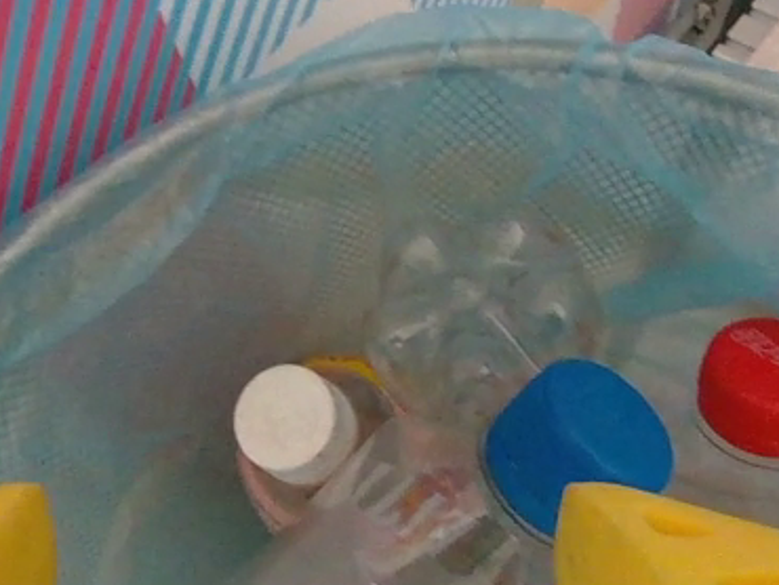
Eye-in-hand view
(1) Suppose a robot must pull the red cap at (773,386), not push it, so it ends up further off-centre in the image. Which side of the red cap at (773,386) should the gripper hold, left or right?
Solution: right
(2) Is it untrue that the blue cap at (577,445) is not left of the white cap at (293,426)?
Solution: no
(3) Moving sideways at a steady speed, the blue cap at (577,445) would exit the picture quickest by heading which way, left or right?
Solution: right
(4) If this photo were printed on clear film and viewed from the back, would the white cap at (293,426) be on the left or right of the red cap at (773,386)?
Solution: right
